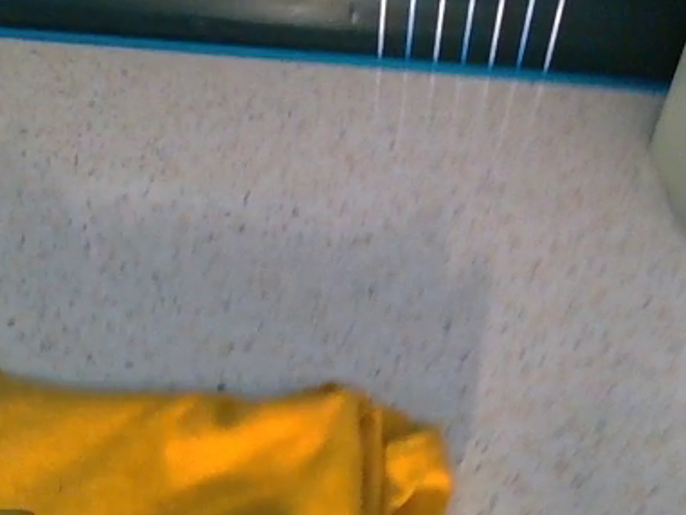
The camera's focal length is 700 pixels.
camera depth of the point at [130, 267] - 0.31 metres
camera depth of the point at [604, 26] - 0.44 metres
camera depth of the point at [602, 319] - 0.30 metres
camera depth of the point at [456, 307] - 0.30 metres
